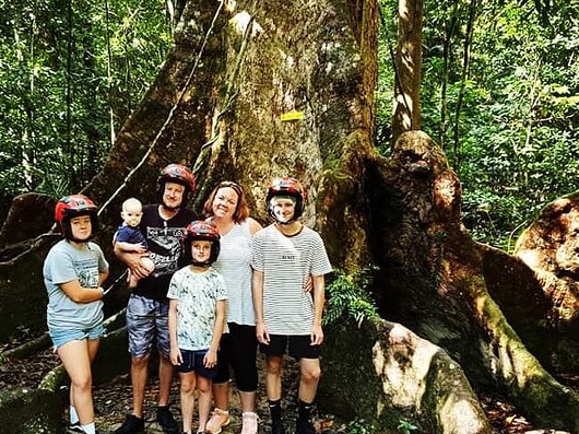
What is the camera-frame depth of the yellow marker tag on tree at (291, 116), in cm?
586.7
